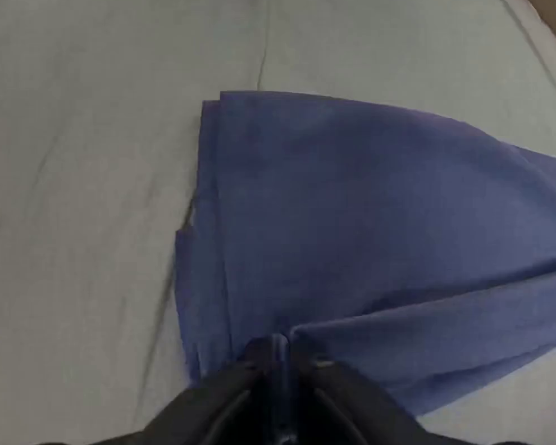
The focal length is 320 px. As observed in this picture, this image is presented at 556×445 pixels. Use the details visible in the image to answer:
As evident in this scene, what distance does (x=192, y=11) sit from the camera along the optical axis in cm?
19.3

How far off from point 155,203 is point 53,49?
5.45 inches

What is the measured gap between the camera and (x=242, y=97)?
0.568 ft

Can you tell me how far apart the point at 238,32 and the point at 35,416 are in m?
0.251

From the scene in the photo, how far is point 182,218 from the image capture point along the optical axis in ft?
0.479

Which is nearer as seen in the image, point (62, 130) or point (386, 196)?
point (62, 130)

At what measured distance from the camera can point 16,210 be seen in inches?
4.86

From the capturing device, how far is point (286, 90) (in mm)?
186

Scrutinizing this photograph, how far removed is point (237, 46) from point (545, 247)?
0.284 metres

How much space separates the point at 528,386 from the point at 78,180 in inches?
12.77

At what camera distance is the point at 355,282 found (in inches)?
6.40

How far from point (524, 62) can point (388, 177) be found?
39.9cm

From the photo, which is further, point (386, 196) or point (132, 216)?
point (386, 196)

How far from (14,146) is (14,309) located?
0.086 metres

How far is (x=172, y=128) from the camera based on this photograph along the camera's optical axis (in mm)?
159

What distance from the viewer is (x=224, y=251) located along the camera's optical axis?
14.9cm

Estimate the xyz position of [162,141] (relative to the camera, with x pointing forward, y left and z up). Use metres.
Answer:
(0.155, 0.060, 0.041)

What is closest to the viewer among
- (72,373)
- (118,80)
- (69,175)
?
(72,373)

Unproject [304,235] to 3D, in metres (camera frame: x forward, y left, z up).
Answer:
(0.163, -0.013, -0.007)

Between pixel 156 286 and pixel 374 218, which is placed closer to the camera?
pixel 156 286

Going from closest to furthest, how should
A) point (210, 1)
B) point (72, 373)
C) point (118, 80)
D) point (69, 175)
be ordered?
point (72, 373) → point (69, 175) → point (118, 80) → point (210, 1)

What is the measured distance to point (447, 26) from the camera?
11.56 inches

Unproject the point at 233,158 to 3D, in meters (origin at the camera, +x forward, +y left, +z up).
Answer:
(0.163, 0.023, 0.033)
